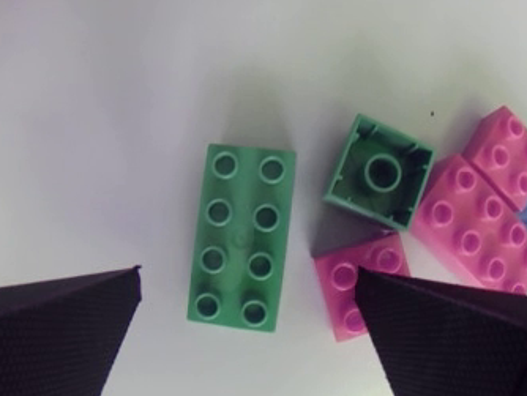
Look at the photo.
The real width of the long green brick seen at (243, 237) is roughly 3.1 centimetres.
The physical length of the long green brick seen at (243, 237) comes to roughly 6.3 centimetres.
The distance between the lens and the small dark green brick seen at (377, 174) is 12.3 centimetres.
